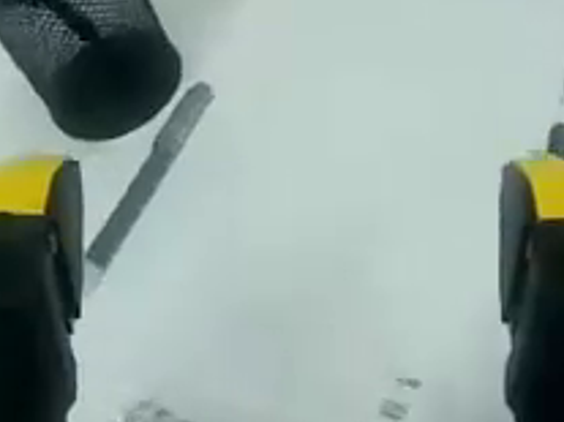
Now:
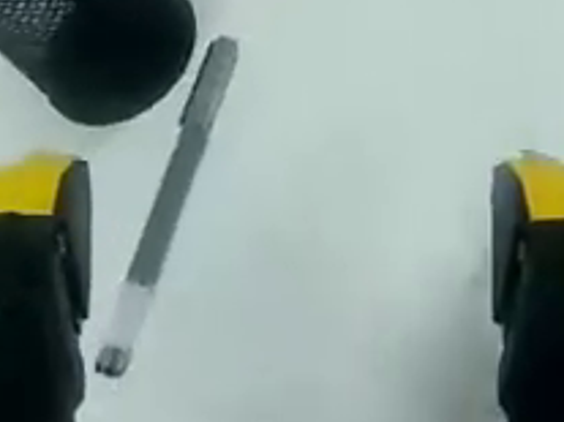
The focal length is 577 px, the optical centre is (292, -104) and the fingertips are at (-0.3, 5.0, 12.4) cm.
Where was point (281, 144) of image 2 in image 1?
[233, 173]
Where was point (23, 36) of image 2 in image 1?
[36, 55]
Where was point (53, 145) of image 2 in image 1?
[47, 148]
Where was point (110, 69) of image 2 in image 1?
[104, 97]
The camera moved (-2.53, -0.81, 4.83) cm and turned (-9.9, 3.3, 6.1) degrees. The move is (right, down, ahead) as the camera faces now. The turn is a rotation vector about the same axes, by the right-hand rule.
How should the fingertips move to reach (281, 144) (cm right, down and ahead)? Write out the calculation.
In image 1: (233, 173)
Lens distortion: too large to triangulate
Estimated depth ≈ 19.4 cm
Right of the camera ≈ -0.4 cm
Down from the camera ≈ 8.9 cm
Offset = (right, down, depth) − fingertips = (-0.4, 8.9, 19.4) − (-0.3, 5.0, 12.4) = (-0.1, 3.9, 7.0) cm
Between the fingers? no
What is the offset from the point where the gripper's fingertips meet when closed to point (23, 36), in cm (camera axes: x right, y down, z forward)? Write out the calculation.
In image 1: (36, 55)
Lens distortion: too large to triangulate
Estimated depth ≈ 18.1 cm
Right of the camera ≈ -9.4 cm
Down from the camera ≈ 4.9 cm
Offset = (right, down, depth) − fingertips = (-9.4, 4.9, 18.1) − (-0.3, 5.0, 12.4) = (-9.1, -0.1, 5.7) cm
Between the fingers? no
